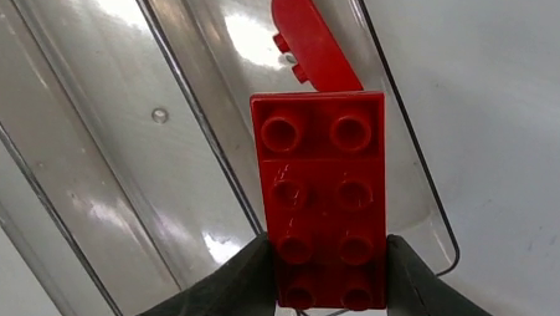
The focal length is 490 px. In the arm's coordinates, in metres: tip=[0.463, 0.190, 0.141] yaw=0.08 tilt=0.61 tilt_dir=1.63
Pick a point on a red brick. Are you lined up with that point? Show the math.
Red brick: pixel (320, 185)
Going straight down, the gripper lands at: (330, 244)
Error right in the image ~ -0.001 m
Error up in the image ~ 0.022 m
Image right, in the arm's axes = (cos(yaw), sin(yaw)) = (cos(0.08), sin(0.08)) = (0.997, 0.080)
Image up, in the arm's axes = (-sin(yaw), cos(yaw)) = (-0.080, 0.997)
Move = error right * image right + error up * image up = -0.001 * (0.997, 0.080) + 0.022 * (-0.080, 0.997) = (-0.003, 0.022) m
New position = tip + move = (0.463, 0.190) + (-0.003, 0.022) = (0.460, 0.212) m
Distance to move = sqrt((-0.003)**2 + 0.022**2) = 0.022 m
Lined up (within 0.02 m)? 0.022 >= 0.02, so no
